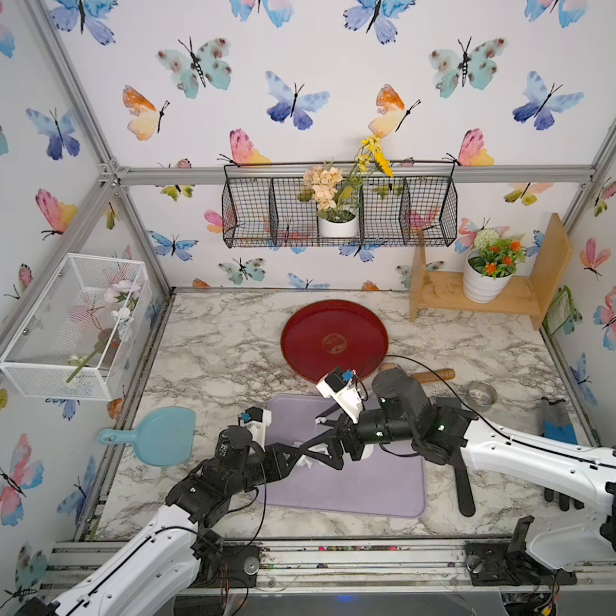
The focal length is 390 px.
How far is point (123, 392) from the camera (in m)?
1.048
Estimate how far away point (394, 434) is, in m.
0.626
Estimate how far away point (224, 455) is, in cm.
62.8
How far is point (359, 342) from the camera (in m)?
1.096
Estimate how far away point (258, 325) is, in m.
1.148
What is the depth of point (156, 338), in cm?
117.5
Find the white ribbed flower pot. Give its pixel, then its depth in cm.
(478, 288), 105.9 cm
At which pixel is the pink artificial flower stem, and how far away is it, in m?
(123, 319), 0.720 m
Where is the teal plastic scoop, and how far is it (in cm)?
(162, 436), 92.6 cm
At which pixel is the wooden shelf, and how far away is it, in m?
(444, 292), 1.130 m
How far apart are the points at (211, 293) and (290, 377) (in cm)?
42.0
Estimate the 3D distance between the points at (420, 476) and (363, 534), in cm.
17.5
